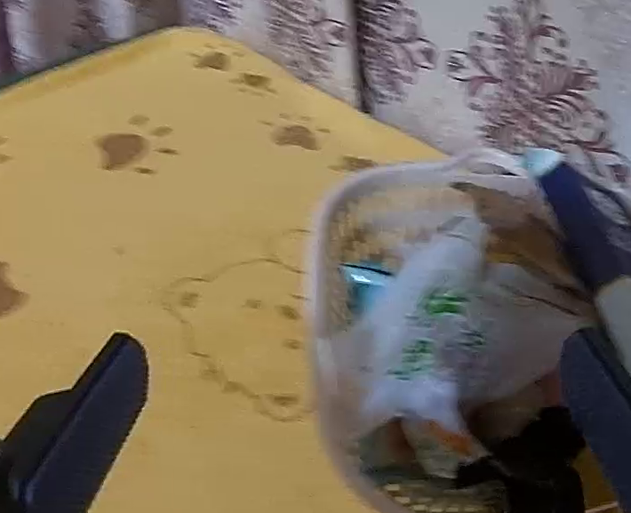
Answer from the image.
### Could you figure out which of the black cloth seen at 536,495 and the table seen at 2,271 is farther away? Use a full sentence.
Measured from the camera, the farther of the black cloth seen at 536,495 and the table seen at 2,271 is the table.

### Tell me the distance from the camera to the blue cracker packet seen at 608,237. Use a full sentence.
The blue cracker packet seen at 608,237 sits 186 millimetres from the camera.

### Along the viewing direction, how far away is the white plastic basket seen at 331,396? Use a full sentence.
The depth of the white plastic basket seen at 331,396 is 163 millimetres.

